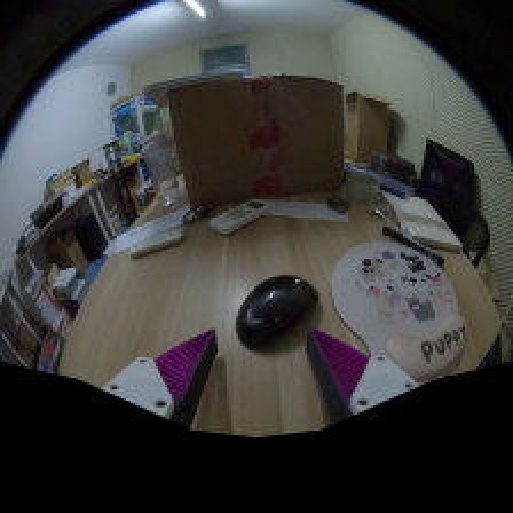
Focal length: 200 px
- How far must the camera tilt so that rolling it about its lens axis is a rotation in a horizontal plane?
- 51°
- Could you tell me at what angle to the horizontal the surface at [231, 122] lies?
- 89°
